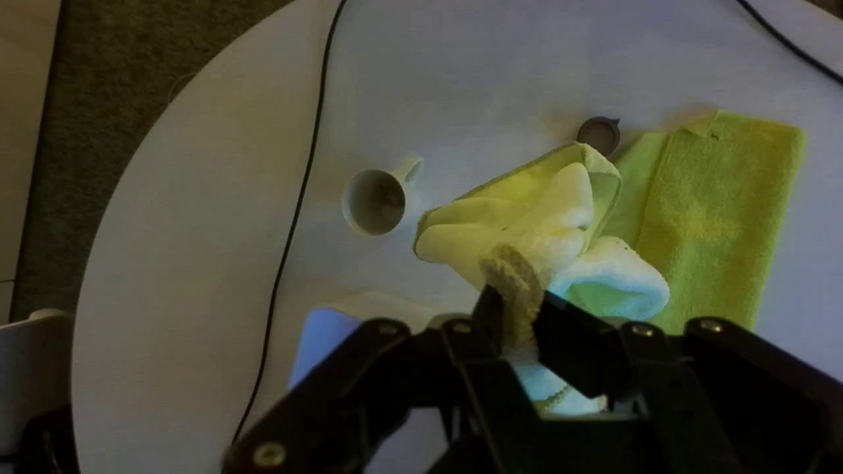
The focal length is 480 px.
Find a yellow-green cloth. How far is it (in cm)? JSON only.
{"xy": [709, 172], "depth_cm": 55.7}
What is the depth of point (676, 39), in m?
0.562
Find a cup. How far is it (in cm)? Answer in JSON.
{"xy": [379, 201], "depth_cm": 61.5}
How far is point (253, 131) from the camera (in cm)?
72.3
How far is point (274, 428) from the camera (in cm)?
9.0
